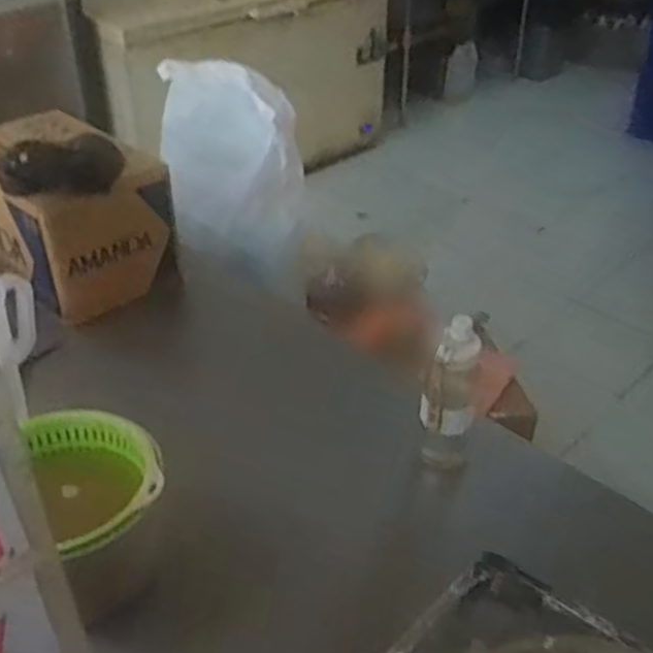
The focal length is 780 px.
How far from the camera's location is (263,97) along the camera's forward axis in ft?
5.687

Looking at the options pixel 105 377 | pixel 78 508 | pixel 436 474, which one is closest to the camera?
pixel 78 508

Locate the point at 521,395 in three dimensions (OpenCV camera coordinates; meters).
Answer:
(0.534, 0.189, 2.105)

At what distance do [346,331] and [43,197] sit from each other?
947mm

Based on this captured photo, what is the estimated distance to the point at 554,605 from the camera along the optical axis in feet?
2.502

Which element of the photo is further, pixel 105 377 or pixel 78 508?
pixel 105 377

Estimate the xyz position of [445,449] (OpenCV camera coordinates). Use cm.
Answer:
(17.6, 18.2, 113.9)

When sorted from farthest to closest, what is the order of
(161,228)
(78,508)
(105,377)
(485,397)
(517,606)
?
(485,397) → (105,377) → (161,228) → (78,508) → (517,606)

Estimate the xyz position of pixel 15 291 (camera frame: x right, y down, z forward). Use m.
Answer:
(-0.435, -0.049, 1.112)

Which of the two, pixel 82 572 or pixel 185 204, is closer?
pixel 82 572

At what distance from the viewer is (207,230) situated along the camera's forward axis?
5.773ft

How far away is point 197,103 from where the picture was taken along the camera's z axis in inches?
71.24

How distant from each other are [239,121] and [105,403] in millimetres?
686

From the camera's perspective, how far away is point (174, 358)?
1702 mm

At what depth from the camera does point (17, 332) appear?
3.668 feet

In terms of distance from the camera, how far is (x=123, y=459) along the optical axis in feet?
3.086

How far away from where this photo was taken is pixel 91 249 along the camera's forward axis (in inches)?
55.05

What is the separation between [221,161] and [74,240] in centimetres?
49.6

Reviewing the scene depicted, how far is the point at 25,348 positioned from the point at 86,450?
0.806 ft

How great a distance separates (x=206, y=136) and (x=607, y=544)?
4.213 feet

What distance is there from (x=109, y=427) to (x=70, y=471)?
69mm

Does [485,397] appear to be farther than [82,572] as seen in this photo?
Yes

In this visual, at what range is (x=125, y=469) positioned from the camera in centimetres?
93.6
